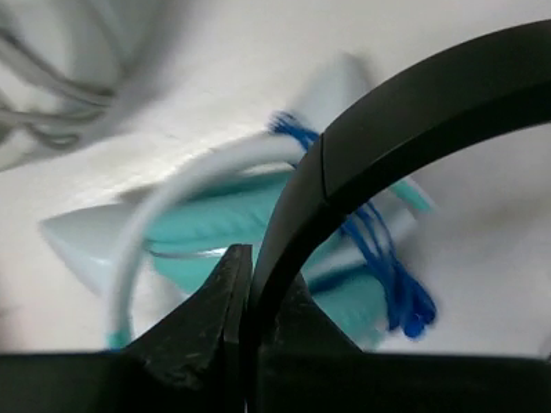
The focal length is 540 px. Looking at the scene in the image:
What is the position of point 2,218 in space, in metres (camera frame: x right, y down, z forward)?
(-0.159, 0.007, 0.316)

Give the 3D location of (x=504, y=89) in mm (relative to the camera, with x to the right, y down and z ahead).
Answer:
(30, -15, 70)

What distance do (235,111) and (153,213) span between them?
8.0cm

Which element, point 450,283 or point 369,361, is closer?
point 369,361

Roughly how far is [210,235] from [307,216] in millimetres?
139

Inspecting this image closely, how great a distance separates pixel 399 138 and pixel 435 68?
0.057 ft

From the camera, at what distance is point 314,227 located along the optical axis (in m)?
0.084

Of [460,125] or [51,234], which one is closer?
[460,125]

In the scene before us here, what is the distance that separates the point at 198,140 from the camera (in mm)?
292

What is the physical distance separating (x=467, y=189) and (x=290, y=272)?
0.686 feet

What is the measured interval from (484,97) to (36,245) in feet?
0.978

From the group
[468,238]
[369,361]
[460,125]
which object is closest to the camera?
[369,361]

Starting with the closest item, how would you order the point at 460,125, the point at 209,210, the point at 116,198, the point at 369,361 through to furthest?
1. the point at 369,361
2. the point at 460,125
3. the point at 209,210
4. the point at 116,198

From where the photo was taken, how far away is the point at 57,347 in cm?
32.5

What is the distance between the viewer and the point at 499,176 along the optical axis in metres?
0.272

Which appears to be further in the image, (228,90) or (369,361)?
(228,90)

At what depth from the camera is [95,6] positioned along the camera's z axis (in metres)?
0.218

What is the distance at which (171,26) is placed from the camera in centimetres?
28.5

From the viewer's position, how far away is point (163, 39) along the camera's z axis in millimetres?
286

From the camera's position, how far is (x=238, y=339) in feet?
0.294

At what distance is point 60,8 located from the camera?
207 mm

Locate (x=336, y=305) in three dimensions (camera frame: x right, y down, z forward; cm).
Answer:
(2.5, 4.1, 22.7)
